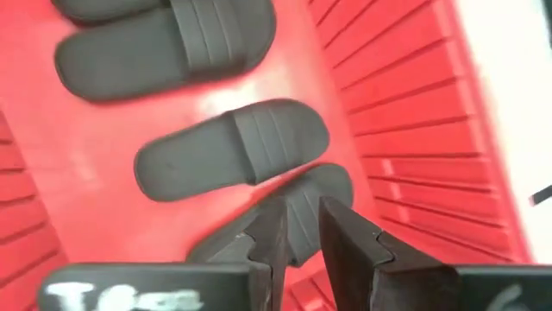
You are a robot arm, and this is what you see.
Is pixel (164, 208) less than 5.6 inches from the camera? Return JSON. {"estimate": false}
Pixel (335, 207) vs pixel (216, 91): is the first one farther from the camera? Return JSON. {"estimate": false}
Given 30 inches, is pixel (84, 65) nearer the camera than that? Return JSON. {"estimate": true}
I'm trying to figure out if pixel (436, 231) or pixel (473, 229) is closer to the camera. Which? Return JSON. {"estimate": "pixel (473, 229)"}
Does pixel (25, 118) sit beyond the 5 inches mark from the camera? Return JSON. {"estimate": true}
